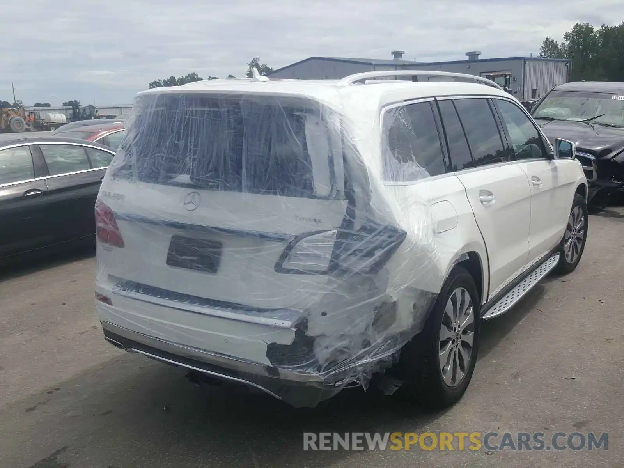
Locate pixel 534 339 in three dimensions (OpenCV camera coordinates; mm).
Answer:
(1650, 784, 4555)

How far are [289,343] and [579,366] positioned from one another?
2.35 meters

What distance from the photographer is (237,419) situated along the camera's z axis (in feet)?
11.5

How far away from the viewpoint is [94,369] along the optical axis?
13.9 ft

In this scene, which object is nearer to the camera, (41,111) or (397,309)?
(397,309)

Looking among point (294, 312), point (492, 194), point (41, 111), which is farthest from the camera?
point (41, 111)

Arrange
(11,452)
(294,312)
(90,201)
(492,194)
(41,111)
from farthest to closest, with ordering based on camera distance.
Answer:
(41,111) → (90,201) → (492,194) → (11,452) → (294,312)

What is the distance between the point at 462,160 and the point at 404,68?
28.1 meters

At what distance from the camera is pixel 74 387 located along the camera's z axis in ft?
13.1

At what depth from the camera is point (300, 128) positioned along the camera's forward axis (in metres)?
2.91

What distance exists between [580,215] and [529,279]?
5.35ft

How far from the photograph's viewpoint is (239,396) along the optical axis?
12.3 feet

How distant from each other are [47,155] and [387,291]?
5.43 metres

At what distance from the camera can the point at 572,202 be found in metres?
5.67

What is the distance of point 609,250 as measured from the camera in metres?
7.09

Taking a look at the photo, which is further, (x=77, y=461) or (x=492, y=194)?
(x=492, y=194)

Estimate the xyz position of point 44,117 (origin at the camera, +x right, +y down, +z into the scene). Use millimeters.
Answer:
(-16117, -6984, 37031)

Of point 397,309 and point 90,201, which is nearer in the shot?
point 397,309

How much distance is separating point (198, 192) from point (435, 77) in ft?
6.68

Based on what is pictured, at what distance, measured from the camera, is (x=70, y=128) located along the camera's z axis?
1218 centimetres

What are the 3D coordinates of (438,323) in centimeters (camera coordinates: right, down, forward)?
(66, 47, 320)

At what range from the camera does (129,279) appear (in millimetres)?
3248

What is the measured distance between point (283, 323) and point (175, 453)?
1020 millimetres
